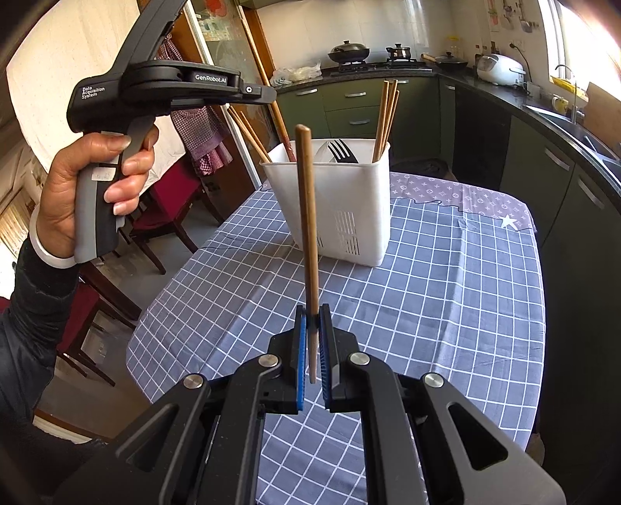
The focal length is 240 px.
**Question:** Camera distance of the black fork at (341,151), in cm? Just the number.
**Answer:** 26.7

**Question:** Is it more than 50 cm from the camera to the white utensil holder at (341,206)?
**Answer:** nope

**Question:** What is the true 3D distance from the spot at pixel (468,147) to the checked tablecloth at (445,310), in cm? Just the number.
**Answer:** 136.0

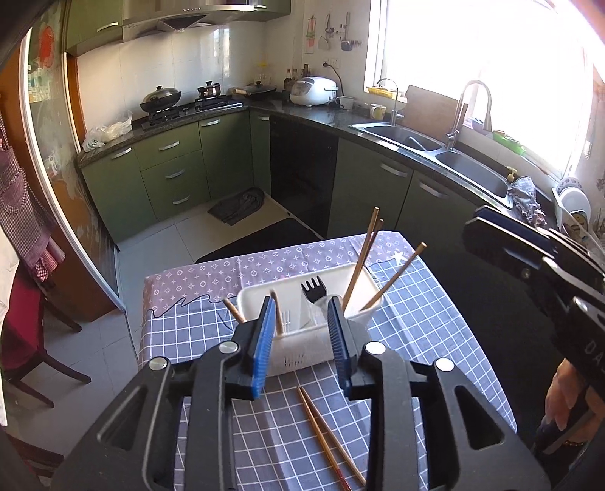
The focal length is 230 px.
**Question:** Camera distance of the checked cloth at (435,340), in cm? Just the number.
**Answer:** 34.7

**Question:** Is it more than 10 cm from the camera to the black fork at (314,291)?
**Answer:** yep

**Question:** What is the true 3D distance from the white caddy at (299,355) to the black fork at (314,291), in cm? Just the number.
**Answer:** 8.2

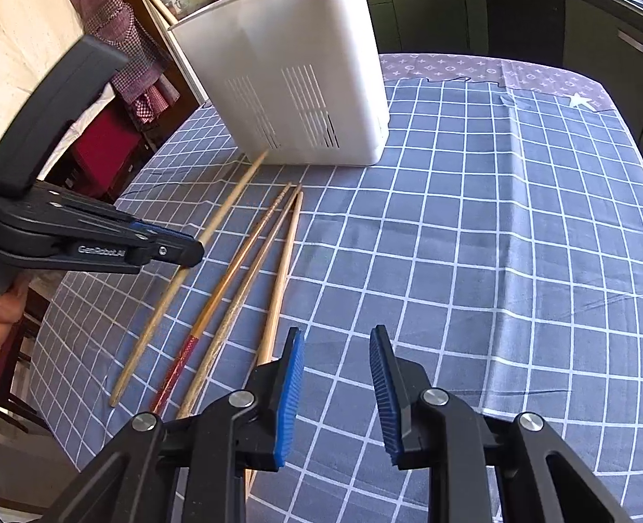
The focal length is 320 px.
**Question:** Camera distance of the holder at (298,90), in cm? Just the number.
**Answer:** 20.5

**Question:** Is it more than 8 cm from the camera to the grey-blue checked cloth at (516,229)?
**Answer:** yep

**Question:** What is the true 3D distance from the grey-blue checked cloth at (516,229) to the holder at (298,90), in cm? Just the number.
**Answer:** 17.8

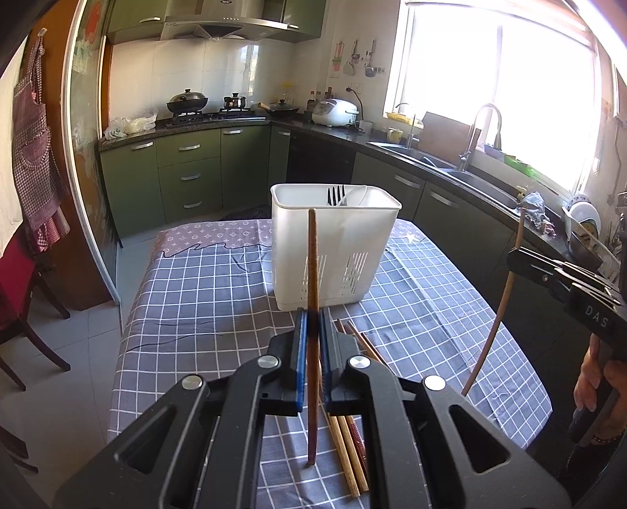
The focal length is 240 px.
**Question:** Camera distance of the checked cloth at (204,290), in cm? Just the number.
**Answer:** 33.6

**Question:** Is it more than 49 cm from the camera to the spot at pixel (452,125)?
**Answer:** yep

**Question:** What is the true 3D distance from the spot at pixel (336,105) to the checked cloth at (204,290), in cm? Just the number.
**Answer:** 159.3

